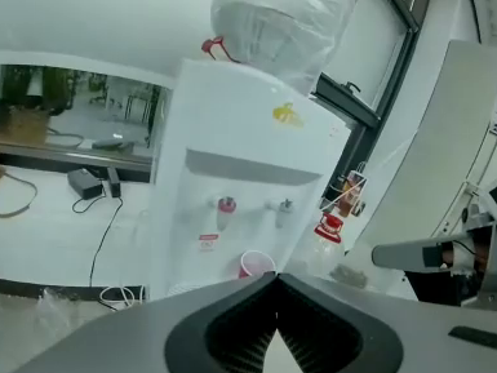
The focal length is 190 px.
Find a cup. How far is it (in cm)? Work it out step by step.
Location: (254, 266)
Edge pixels: (240, 263), (274, 263)
Apparent span = 274 - 240 = 34 px
True span ≈ 7.0 cm
Distance from the camera = focal length × true span / apparent span = 190 × 7.0 / 34 = 39.1 cm
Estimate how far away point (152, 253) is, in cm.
24.6
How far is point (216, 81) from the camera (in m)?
0.188
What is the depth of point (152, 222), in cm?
22.6
